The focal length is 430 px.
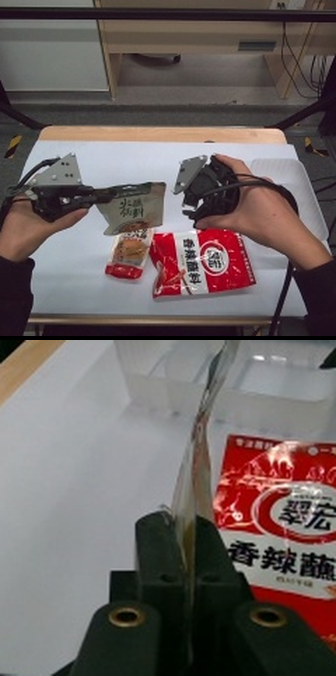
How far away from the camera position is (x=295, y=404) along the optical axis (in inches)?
16.48

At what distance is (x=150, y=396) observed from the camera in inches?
18.89

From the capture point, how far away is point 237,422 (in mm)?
463

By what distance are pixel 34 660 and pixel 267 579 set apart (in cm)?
18.6

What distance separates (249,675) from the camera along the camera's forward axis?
65mm

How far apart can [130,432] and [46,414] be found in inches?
4.35

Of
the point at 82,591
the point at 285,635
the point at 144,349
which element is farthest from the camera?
the point at 144,349

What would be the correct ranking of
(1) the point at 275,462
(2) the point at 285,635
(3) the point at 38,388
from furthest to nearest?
(3) the point at 38,388 → (1) the point at 275,462 → (2) the point at 285,635

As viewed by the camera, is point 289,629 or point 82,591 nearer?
point 289,629

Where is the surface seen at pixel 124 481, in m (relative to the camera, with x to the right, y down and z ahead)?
(-0.044, -0.025, 0.425)

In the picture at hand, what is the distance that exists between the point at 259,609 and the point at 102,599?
0.928 feet

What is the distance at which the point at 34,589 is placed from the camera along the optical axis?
1.159ft

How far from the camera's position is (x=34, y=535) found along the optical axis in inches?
15.32

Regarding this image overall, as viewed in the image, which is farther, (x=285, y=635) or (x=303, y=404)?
(x=303, y=404)

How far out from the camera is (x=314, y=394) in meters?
0.489

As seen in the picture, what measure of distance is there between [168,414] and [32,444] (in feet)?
0.506

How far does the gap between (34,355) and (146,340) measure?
0.709 feet

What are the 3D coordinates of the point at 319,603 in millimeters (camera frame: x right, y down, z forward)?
(105, 67, 312)

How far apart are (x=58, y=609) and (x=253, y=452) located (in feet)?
0.754

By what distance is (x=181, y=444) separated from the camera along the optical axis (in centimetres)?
45.5

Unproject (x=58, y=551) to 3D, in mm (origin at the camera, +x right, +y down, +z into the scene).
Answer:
(-98, 39, 377)

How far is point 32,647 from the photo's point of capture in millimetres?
320

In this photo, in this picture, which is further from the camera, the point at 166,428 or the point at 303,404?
the point at 166,428
